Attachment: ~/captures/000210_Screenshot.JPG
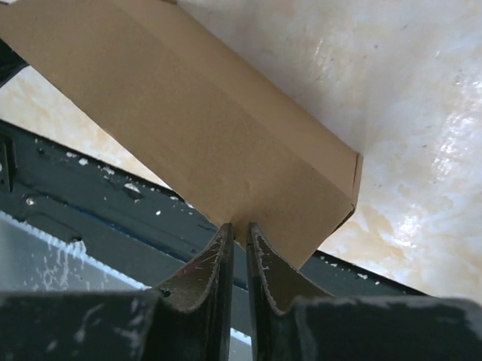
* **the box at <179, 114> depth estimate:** 15.6 cm
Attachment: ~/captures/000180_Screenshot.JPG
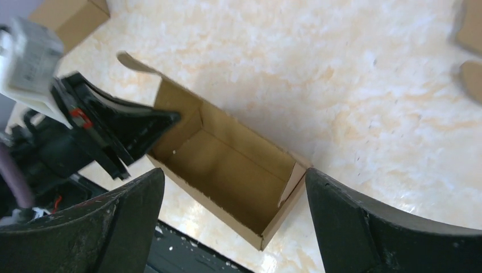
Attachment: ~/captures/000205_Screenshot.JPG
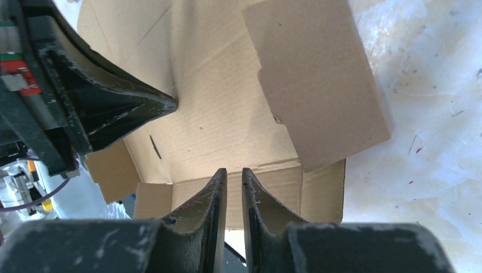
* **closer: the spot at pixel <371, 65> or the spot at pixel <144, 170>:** the spot at pixel <371, 65>
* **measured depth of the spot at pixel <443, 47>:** 10.4 cm
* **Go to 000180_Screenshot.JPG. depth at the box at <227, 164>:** 34.8 cm
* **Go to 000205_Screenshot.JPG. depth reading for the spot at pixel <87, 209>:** 55.7 cm
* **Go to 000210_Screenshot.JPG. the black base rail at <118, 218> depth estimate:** 33.9 cm
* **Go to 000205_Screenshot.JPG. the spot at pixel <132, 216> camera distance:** 38.7 cm
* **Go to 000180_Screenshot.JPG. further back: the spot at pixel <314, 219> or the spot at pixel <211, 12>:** the spot at pixel <211, 12>
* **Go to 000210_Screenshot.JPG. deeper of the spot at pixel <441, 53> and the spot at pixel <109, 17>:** the spot at pixel <441, 53>
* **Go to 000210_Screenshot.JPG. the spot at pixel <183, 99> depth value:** 15.7 cm
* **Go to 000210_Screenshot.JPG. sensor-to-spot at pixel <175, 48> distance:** 16.2 cm
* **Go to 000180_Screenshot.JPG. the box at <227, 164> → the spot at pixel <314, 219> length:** 22.6 cm
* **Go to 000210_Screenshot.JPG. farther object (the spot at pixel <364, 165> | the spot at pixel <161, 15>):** the spot at pixel <364, 165>
